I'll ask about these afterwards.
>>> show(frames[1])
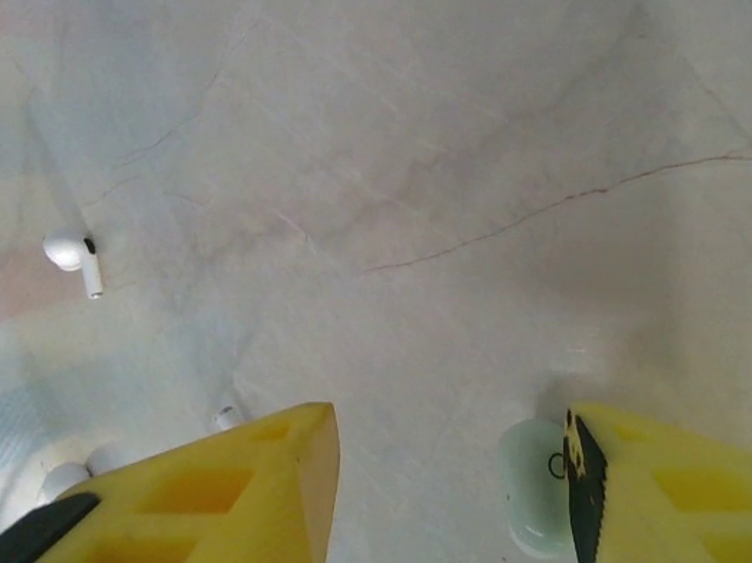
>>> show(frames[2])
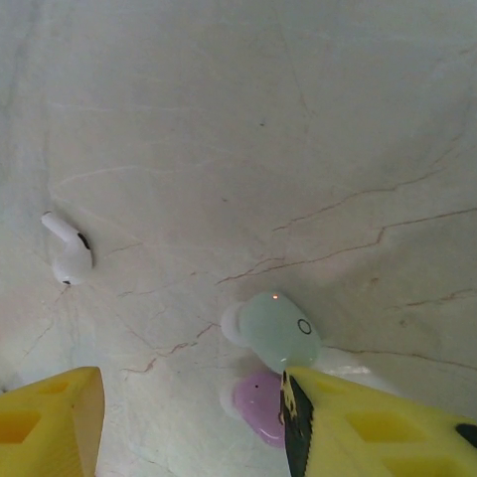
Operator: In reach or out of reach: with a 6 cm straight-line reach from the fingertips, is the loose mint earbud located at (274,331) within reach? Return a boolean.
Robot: true
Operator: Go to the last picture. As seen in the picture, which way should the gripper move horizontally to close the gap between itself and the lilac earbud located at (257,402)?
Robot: right
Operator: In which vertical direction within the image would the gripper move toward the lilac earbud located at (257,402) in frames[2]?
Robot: down
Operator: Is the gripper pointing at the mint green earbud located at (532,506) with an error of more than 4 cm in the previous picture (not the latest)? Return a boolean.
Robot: false
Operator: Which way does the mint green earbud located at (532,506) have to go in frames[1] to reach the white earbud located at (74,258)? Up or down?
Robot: up
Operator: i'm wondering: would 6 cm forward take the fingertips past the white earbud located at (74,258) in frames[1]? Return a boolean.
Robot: false
